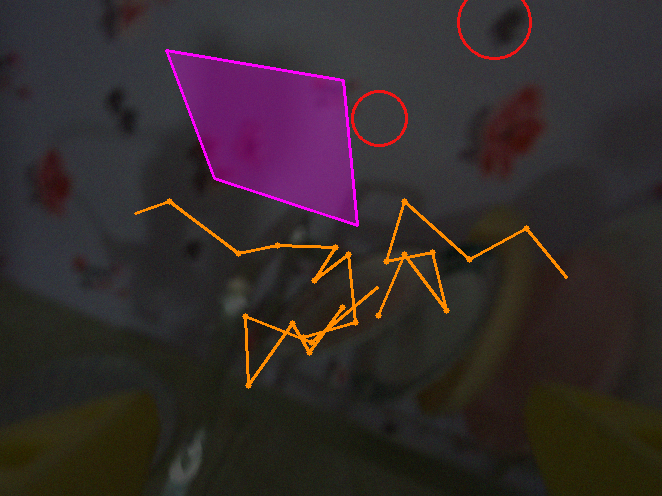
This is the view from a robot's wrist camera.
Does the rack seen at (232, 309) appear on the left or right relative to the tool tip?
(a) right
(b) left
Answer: (b)
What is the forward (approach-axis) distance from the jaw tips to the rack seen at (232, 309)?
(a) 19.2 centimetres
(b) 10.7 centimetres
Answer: (a)
